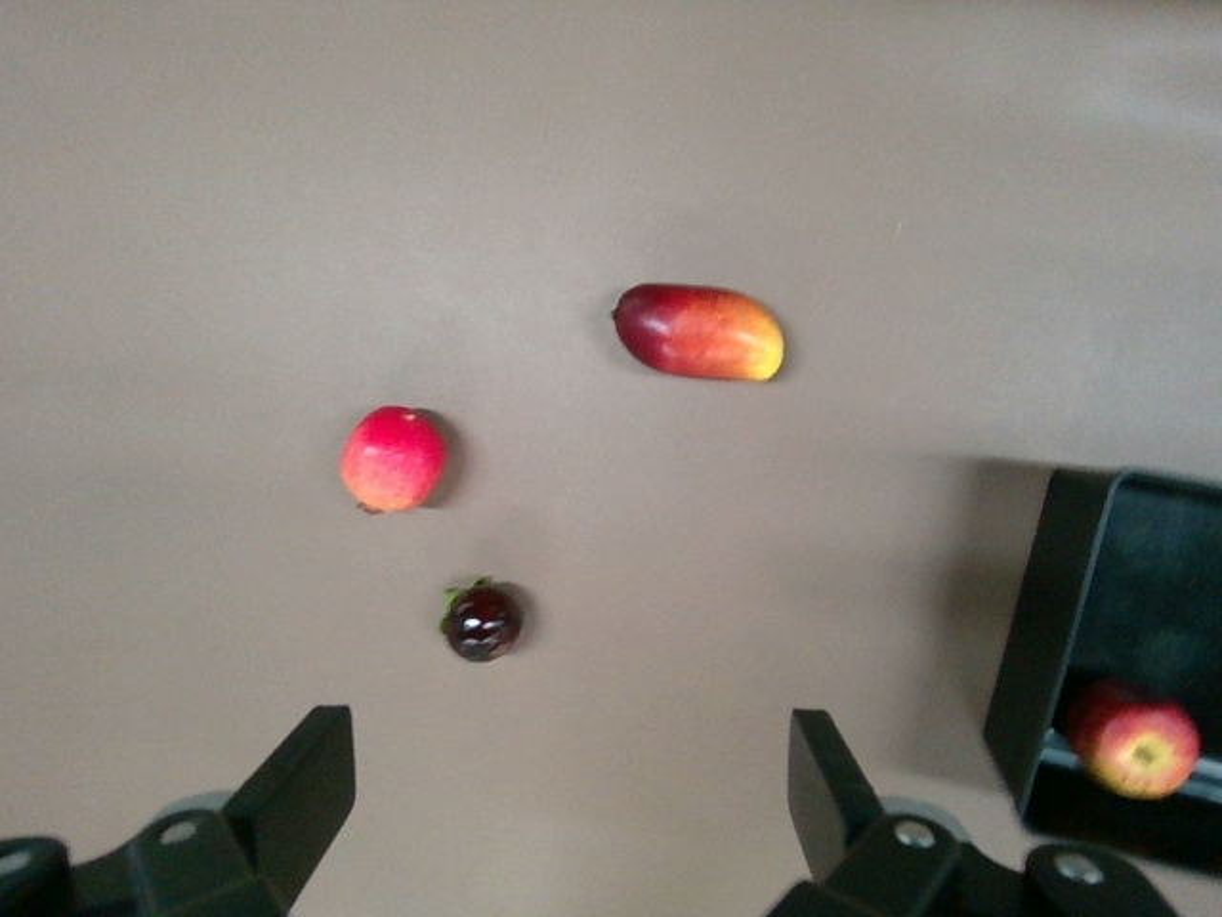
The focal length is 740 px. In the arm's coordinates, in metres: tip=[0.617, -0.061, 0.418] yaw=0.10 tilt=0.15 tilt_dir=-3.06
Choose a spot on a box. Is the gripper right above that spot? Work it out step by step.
Box: at (1066, 612)
Going straight down, the gripper lands at: (685, 500)
Offset right in the image ≈ 0.242 m
Offset up in the image ≈ -0.059 m
Image right, in the arm's axes = (cos(yaw), sin(yaw)) = (cos(0.10), sin(0.10)) = (0.995, 0.100)
Image up, in the arm's axes = (-sin(yaw), cos(yaw)) = (-0.100, 0.995)
Move = offset right * image right + offset up * image up = 0.242 * (0.995, 0.100) + (-0.059) * (-0.100, 0.995) = (0.247, -0.035) m
New position = tip + move = (0.617, -0.061) + (0.247, -0.035) = (0.864, -0.096) m
Distance to move = sqrt(0.247^2 + (-0.035)^2) = 0.249 m
Lined up (within 0.02 m)? 0.249 >= 0.02, so no
